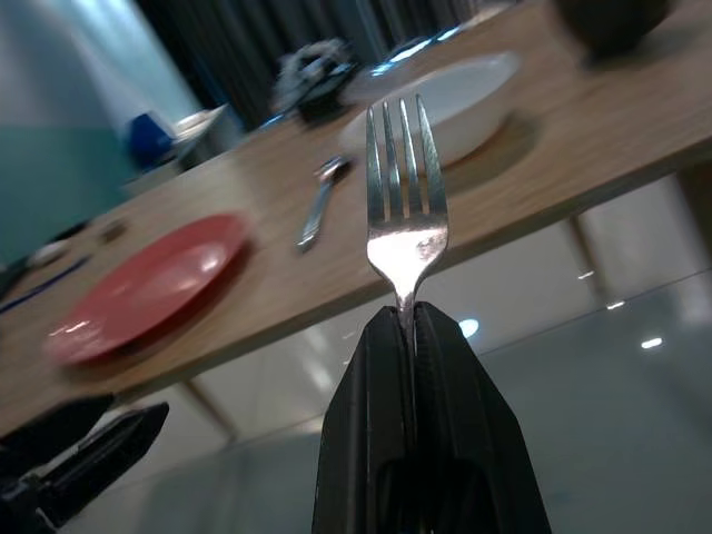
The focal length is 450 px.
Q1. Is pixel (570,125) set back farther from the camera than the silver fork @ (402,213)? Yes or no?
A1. Yes.

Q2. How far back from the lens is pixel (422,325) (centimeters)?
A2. It's roughly 9.2 cm from the lens.

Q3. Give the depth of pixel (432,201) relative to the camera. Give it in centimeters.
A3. Roughly 13.2 cm.

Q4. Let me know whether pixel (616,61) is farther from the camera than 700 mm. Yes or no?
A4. No.

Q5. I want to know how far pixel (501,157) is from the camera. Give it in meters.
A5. The camera is 0.355 m from pixel (501,157).

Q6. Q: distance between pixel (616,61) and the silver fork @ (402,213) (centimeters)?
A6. Somewhere around 37.2 cm.

